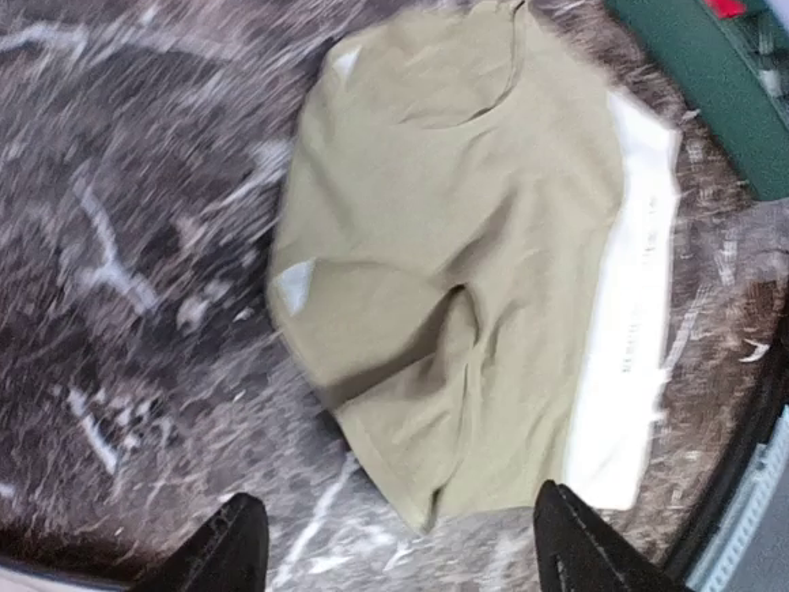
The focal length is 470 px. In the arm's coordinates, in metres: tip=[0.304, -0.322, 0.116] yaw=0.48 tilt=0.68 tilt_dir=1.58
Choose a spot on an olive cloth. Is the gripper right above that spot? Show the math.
Olive cloth: at (455, 193)
Spot straight below the gripper: (312, 432)
Offset right in the image: about 0.075 m
Offset up in the image: about 0.118 m
Image right, in the arm's axes = (cos(yaw), sin(yaw)) = (cos(0.48), sin(0.48)) = (0.887, 0.462)
Image up, in the arm's axes = (-sin(yaw), cos(yaw)) = (-0.462, 0.887)
Move = offset right * image right + offset up * image up = 0.075 * (0.887, 0.462) + 0.118 * (-0.462, 0.887) = (0.012, 0.139) m
Goal = tip + move = (0.304, -0.322) + (0.012, 0.139) = (0.316, -0.183) m
Length of the move = sqrt(0.012^2 + 0.139^2) = 0.140 m
Lined up (within 0.02 m)? 0.140 >= 0.02, so no
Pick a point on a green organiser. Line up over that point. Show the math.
Green organiser: at (739, 68)
Spot straight below the gripper: (312, 432)
Offset right in the image: about 0.327 m
Offset up in the image: about 0.246 m
Image right, in the arm's axes = (cos(yaw), sin(yaw)) = (cos(0.48), sin(0.48)) = (0.887, 0.462)
Image up, in the arm's axes = (-sin(yaw), cos(yaw)) = (-0.462, 0.887)
Move = offset right * image right + offset up * image up = 0.327 * (0.887, 0.462) + 0.246 * (-0.462, 0.887) = (0.176, 0.369) m
Goal = tip + move = (0.304, -0.322) + (0.176, 0.369) = (0.480, 0.047) m
Length of the move = sqrt(0.176^2 + 0.369^2) = 0.409 m
Lined up before moving (within 0.02 m)? 0.409 >= 0.02, so no
